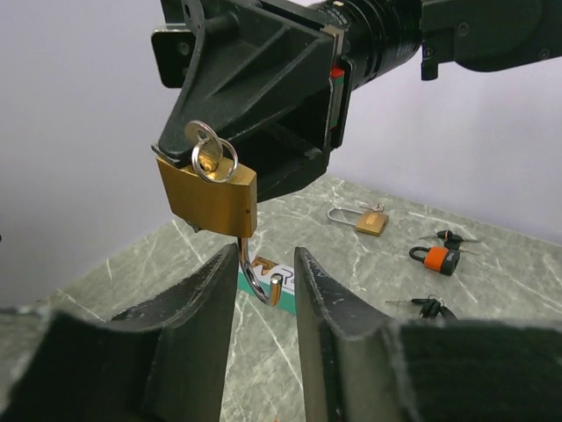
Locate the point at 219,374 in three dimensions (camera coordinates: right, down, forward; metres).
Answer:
(-0.018, 0.047, 0.100)

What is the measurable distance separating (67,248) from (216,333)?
62.2cm

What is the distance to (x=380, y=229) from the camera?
2.013 feet

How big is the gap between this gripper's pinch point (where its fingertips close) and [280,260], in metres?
0.450

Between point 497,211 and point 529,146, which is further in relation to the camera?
point 497,211

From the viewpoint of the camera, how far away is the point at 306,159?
0.176 metres

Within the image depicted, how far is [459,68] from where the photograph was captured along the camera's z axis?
56.2 cm

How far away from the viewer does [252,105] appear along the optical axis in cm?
12.8

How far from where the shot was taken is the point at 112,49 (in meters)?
0.552

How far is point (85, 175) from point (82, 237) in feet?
0.379

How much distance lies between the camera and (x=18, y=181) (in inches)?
20.38

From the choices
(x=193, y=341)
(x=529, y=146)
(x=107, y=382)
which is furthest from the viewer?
(x=529, y=146)

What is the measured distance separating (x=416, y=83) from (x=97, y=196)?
2.006 feet

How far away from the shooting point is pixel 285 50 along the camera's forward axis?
0.485ft

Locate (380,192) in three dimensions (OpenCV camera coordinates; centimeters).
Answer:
(21.5, -4.5, 73.3)

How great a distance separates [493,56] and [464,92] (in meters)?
0.448

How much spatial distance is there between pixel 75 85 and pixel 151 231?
0.987 feet

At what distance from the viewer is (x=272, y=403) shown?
0.398m

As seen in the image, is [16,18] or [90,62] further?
[90,62]

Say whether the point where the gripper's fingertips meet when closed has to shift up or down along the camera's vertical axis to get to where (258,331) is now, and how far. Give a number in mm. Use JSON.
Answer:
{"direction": "down", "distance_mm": 148}

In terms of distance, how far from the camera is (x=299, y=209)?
714 millimetres

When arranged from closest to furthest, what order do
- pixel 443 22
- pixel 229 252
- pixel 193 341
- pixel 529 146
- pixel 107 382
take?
pixel 107 382, pixel 193 341, pixel 229 252, pixel 443 22, pixel 529 146

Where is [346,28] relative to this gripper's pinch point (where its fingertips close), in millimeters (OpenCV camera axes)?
(42, -117, 35)

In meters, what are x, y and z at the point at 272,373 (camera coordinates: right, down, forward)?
(-0.009, 0.200, 0.428)

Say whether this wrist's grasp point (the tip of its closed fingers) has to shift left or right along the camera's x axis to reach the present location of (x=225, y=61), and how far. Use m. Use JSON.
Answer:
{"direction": "left", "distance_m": 0.018}

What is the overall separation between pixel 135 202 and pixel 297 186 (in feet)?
1.857

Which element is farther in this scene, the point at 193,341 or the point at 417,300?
the point at 417,300
